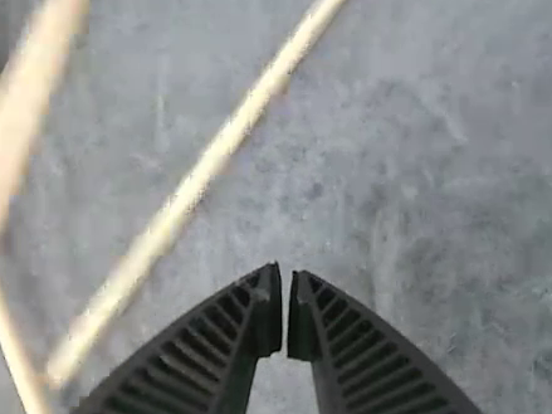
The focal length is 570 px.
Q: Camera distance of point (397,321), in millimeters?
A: 156 millimeters
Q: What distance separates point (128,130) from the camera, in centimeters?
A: 20.0 centimeters
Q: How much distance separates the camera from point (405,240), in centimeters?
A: 16.1 centimeters
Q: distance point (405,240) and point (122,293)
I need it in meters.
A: 0.090 meters
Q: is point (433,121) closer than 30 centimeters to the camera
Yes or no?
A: yes
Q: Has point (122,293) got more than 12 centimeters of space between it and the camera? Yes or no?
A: yes
